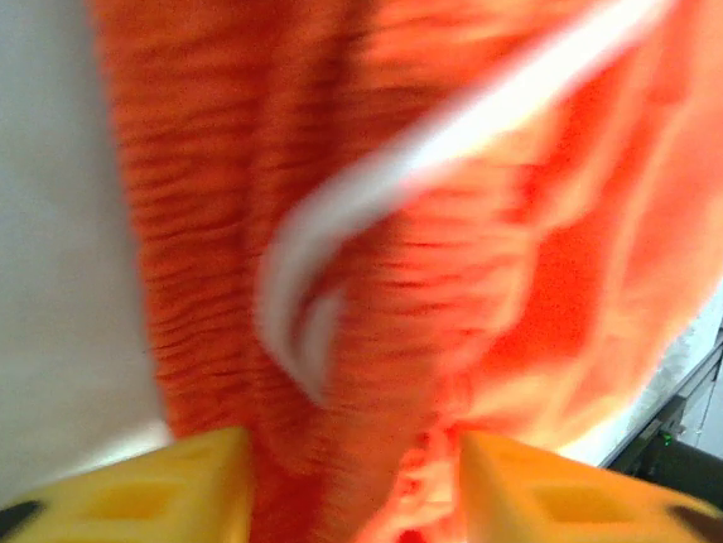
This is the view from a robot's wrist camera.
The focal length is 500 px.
How far is point (115,174) to the white drawstring @ (333,219)? A rough figure will do.
37 mm
How much distance lies between point (251,306) and point (258,250), point to point? A rough figure will do.
11 mm
depth of point (181,131)
A rough figure will do.
81 mm
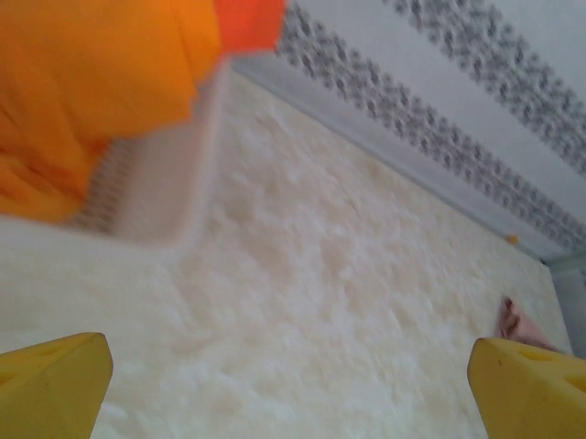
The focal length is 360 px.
How far is point (66,312) to the orange shorts @ (92,82)? A rough figure will do.
170 mm
How much distance lies between point (206,392) and point (87,358), point to point? A rough figure will do.
242 mm
depth of the orange shorts @ (92,82)
A rough figure will do.
197 mm
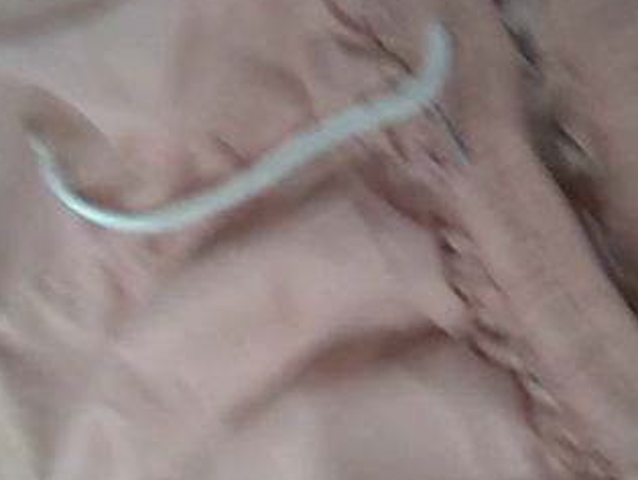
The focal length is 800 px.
How far is point (555,295) to the waistband @ (543,332)? A rough figure will do.
10 mm
How much distance lies between point (1,129) and point (124,60), point to point? A rough figure will do.
100 mm
depth of the waistband @ (543,332)
A rough figure will do.
193 mm
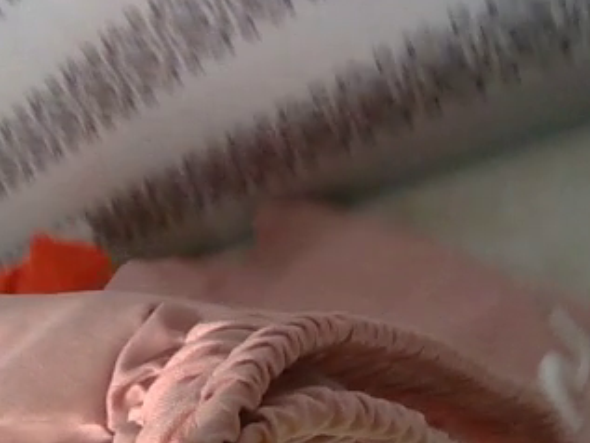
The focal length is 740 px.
How far is the small white tag @ (564,371) to point (324,213)? A rough figure will do.
284 mm
How much distance lies between point (523,226) and point (51,257), point to point? A rough figure will do.
389 mm
depth of the small white tag @ (564,371)
A rough figure will do.
378 mm
